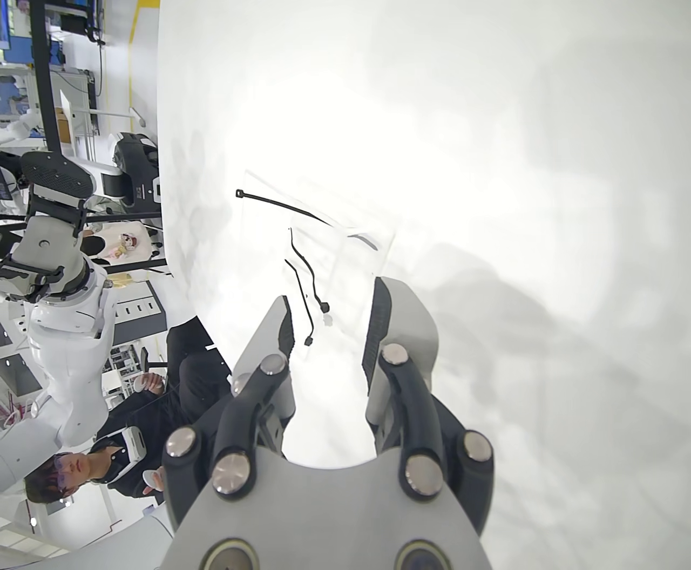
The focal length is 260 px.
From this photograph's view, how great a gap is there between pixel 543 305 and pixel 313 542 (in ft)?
0.385

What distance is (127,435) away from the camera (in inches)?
40.24

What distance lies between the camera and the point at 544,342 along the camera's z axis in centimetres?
11.0

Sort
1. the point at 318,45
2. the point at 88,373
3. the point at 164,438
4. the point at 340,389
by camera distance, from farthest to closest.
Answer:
the point at 164,438 → the point at 88,373 → the point at 340,389 → the point at 318,45

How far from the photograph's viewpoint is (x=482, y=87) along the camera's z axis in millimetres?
101

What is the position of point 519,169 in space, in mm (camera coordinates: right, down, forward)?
(74, -46, 101)

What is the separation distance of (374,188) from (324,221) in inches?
1.89

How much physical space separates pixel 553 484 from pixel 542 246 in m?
0.120

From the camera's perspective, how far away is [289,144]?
0.190 meters

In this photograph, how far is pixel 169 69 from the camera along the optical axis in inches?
11.85

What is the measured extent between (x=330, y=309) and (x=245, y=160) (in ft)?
0.518

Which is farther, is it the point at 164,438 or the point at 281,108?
the point at 164,438

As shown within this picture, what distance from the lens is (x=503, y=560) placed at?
0.149 metres

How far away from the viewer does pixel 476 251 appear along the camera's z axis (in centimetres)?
12.1

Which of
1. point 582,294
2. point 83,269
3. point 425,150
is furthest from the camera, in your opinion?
point 83,269

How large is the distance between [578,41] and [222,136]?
274mm

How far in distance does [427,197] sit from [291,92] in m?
0.127

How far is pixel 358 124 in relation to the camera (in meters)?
0.147

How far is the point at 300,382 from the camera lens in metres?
0.266

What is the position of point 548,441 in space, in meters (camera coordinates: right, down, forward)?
(0.101, 0.076, 0.118)

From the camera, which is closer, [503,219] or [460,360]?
[503,219]

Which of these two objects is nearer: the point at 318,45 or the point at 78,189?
the point at 318,45

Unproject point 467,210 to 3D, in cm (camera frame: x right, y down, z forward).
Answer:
(6.0, -3.4, 11.9)
